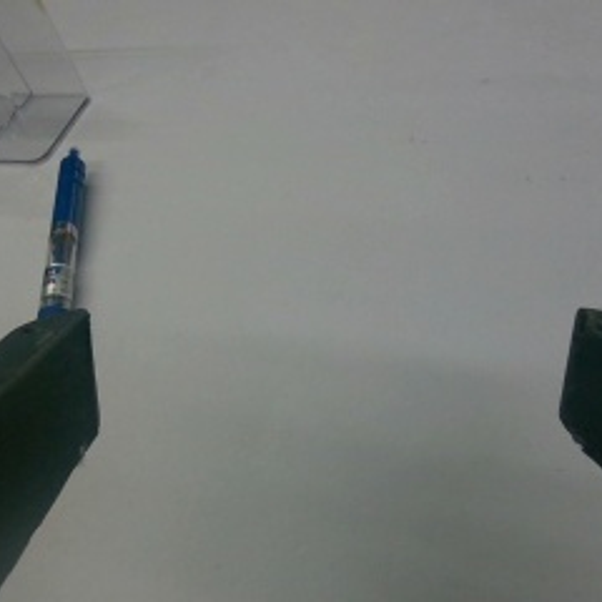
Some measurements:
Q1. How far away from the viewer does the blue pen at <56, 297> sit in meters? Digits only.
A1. 0.203

